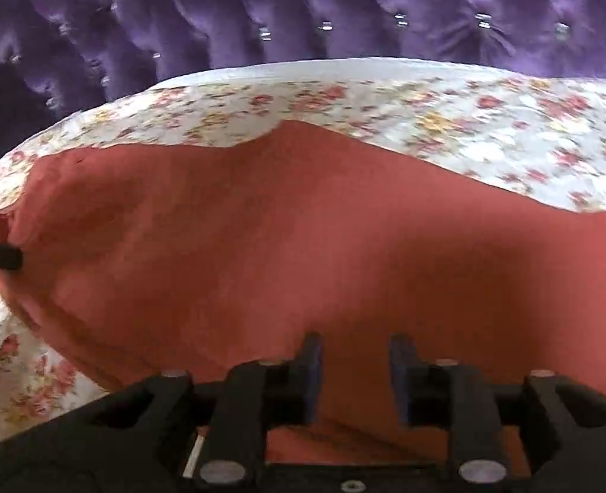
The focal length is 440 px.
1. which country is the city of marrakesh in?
marrakesh is in morocco.
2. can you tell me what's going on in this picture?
a black gripper is over a rust-red piece of cloth lying on a floral sheet, with purple tufted upholstery behind it.
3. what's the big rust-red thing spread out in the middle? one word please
cloth
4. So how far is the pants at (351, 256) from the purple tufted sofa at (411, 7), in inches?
13.5 inches
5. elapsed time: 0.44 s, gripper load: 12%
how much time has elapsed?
0.44 s have elapsed.
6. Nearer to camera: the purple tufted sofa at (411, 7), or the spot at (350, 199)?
the spot at (350, 199)
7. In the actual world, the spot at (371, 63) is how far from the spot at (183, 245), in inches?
12.8 inches
